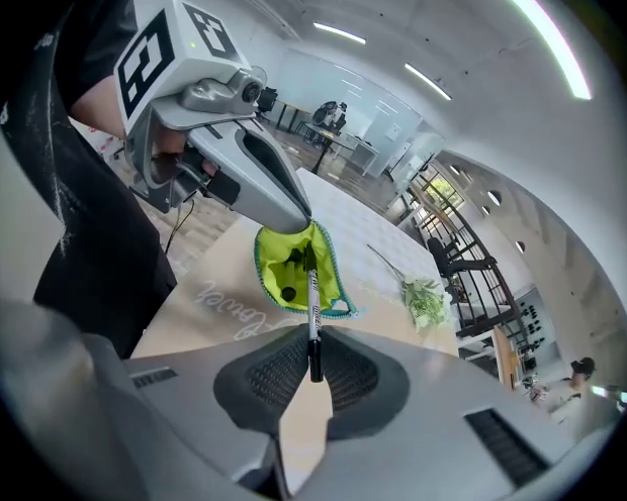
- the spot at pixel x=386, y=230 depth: 60 cm.
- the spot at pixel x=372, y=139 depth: 389 cm.
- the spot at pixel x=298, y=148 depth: 329 cm.
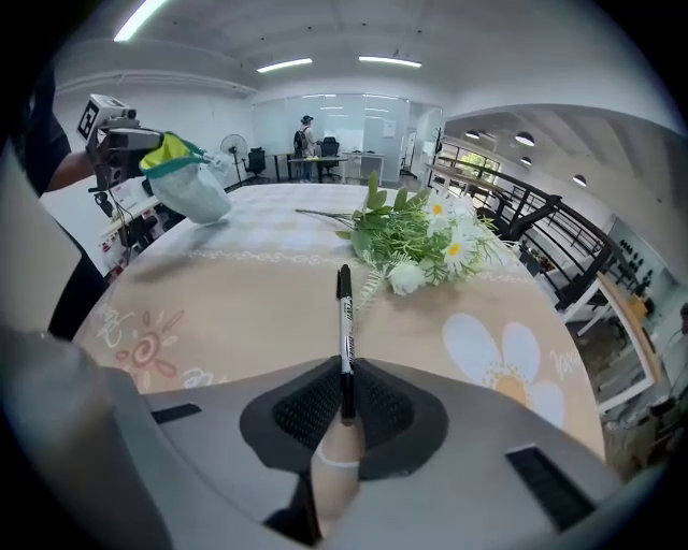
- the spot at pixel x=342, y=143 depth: 373 cm.
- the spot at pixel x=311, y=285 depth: 18 cm.
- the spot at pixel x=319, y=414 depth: 8 cm.
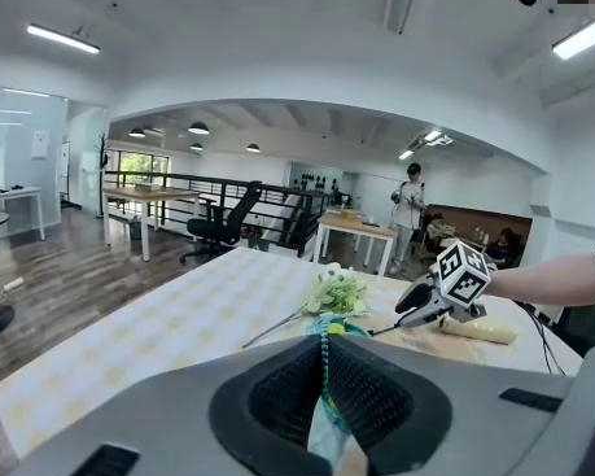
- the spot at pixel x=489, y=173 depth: 303 cm.
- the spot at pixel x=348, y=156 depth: 478 cm.
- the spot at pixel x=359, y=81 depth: 215 cm.
